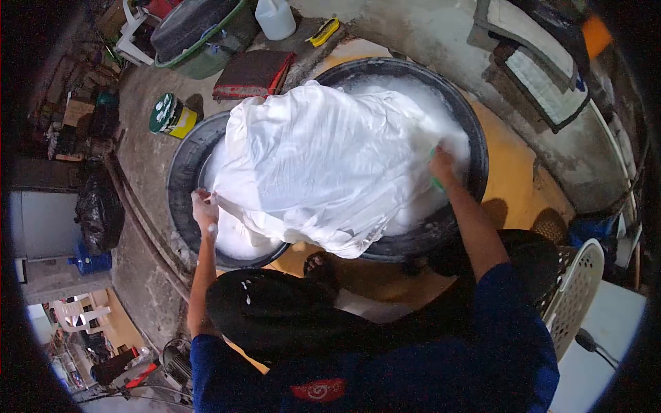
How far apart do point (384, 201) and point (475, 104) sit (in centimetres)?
61.5

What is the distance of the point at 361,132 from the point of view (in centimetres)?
51.3

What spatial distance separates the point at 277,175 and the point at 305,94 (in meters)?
0.211

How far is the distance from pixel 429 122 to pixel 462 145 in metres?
0.122

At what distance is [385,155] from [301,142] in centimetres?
22.1

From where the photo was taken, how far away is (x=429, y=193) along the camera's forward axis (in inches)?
21.80

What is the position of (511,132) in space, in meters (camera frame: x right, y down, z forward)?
(0.737, -0.306, 0.618)

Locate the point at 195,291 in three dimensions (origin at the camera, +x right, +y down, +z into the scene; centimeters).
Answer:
(-28.2, 17.2, 32.8)

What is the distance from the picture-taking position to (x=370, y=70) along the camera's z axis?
48.9cm

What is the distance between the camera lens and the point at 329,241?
1.563 feet

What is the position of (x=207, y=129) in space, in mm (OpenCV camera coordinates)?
(-426, -253, 572)

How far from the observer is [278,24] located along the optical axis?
63.0 cm

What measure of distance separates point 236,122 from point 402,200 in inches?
20.22

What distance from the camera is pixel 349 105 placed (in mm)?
490

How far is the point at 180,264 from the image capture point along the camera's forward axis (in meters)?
0.741

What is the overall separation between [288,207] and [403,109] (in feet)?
1.401

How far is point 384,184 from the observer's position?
0.534 meters

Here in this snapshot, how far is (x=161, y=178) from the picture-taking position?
74.5 cm
